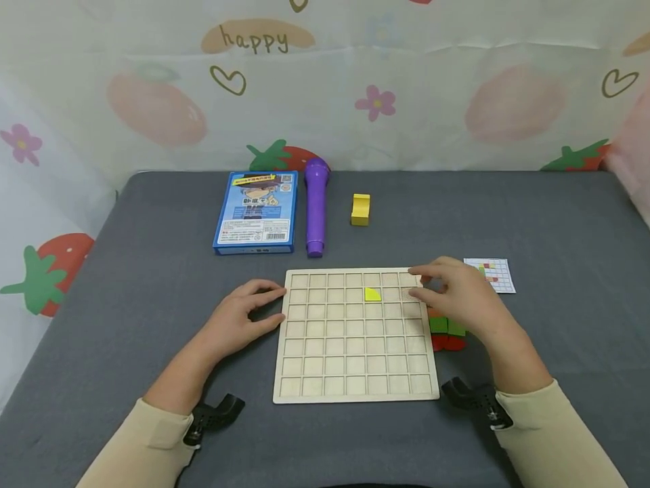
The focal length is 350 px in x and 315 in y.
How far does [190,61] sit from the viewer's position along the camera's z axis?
1.779 feet

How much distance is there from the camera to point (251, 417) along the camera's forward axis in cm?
47.0

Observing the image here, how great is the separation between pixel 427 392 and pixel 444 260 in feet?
0.659

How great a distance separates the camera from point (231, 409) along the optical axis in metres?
0.450

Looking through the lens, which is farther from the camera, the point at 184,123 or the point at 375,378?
the point at 184,123

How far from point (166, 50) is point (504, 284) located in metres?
0.649

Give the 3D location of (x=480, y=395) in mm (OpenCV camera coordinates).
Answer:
(181, 196, 389)

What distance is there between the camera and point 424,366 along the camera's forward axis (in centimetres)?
48.0

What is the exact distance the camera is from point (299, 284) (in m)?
0.574

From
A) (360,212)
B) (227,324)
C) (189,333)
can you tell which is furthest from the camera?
(360,212)

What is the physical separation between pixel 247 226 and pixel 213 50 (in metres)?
0.295

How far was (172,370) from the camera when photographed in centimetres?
44.8

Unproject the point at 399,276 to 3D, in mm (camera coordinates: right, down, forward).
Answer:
(125, 60, 571)

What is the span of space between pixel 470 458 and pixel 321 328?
264mm

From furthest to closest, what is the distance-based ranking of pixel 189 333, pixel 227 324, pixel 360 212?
pixel 360 212 > pixel 189 333 > pixel 227 324

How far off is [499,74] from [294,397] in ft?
2.006

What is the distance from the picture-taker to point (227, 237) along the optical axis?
60.8 centimetres

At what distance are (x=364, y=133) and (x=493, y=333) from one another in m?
0.453

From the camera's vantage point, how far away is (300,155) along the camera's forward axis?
709 millimetres

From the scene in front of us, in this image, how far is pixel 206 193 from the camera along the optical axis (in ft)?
2.441

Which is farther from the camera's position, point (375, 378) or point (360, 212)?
point (360, 212)

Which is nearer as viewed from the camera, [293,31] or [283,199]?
[293,31]

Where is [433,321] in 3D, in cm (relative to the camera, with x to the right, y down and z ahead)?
(16.4, 13.1, 51.5)
